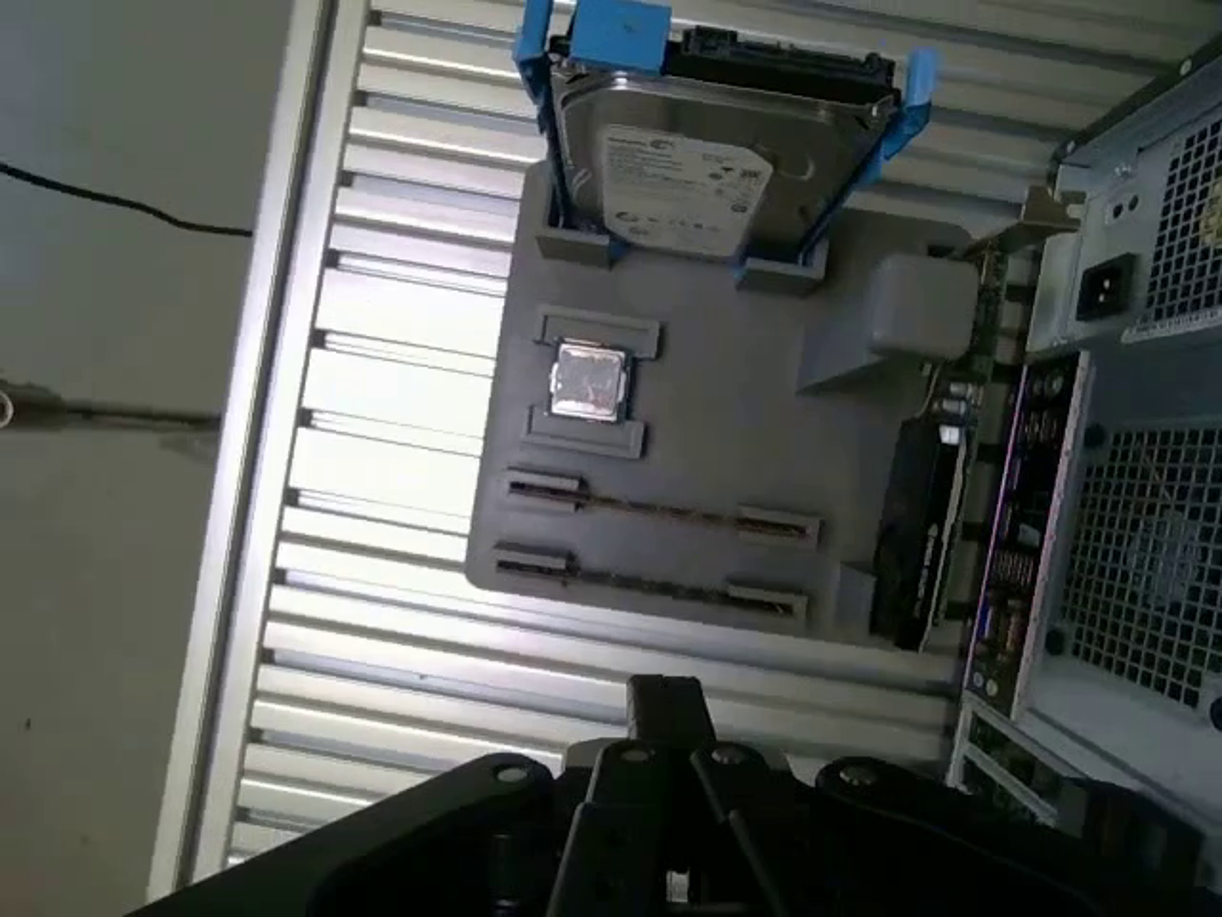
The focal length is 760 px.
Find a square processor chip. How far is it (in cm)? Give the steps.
Pixel: (587, 371)
Endpoints: (550, 376), (628, 387)
Size in the image = sqrt((628 - 550)^2 + (387 - 376)^2) = 79 px
True size: about 3.6 cm
Depth = focal length * true size / size in the image = 760 * 3.6 / 79 = 34.6 cm
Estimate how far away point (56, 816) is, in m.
1.195
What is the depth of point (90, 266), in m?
1.172
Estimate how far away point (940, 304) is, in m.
0.221
